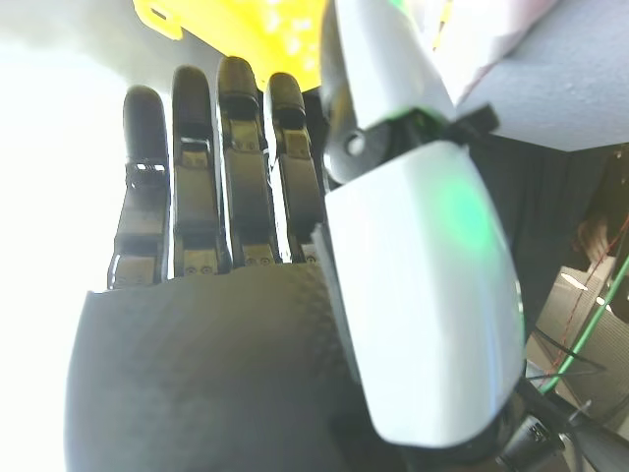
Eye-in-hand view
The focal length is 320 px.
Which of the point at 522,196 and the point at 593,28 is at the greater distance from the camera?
Between the point at 522,196 and the point at 593,28, the one lying at greater depth is the point at 522,196.

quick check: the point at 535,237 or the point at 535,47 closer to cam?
The nearer to the camera, of the point at 535,237 and the point at 535,47, is the point at 535,47.

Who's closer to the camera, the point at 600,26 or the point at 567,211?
Checking the point at 600,26 against the point at 567,211, the one with less depth is the point at 600,26.

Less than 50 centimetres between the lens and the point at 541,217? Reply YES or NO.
NO

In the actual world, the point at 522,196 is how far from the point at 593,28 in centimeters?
A straight line from the point at 522,196 to the point at 593,28 would be 86.6 centimetres long.

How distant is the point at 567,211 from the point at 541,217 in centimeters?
The real-world distance between the point at 541,217 and the point at 567,211 is approximately 9.3 centimetres.

